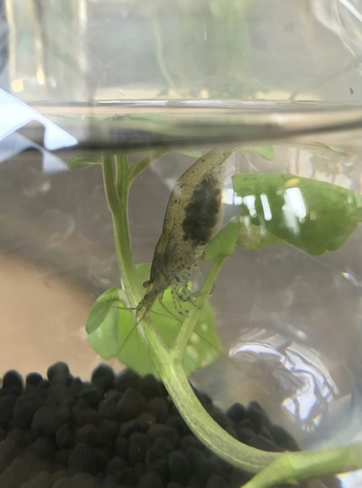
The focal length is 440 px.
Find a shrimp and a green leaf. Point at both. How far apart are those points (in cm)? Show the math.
Shrimp: pixel (187, 229), depth ≈ 5.9 cm
Green leaf: pixel (166, 325), depth ≈ 6.3 cm
Difference in the image plane ≈ 1.4 cm
Depth difference = 6.3 - 5.9 = 0.4 cm
Distance = √(difference in the image plane² + depth difference²) = √(1.4² + 0.4²) = 1.5 cm
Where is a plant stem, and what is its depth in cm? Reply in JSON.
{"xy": [195, 311], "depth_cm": 5.3}
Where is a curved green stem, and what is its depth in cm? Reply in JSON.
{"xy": [144, 164], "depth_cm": 5.9}
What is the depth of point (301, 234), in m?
0.048
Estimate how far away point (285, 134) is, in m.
0.055
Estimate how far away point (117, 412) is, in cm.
5.6
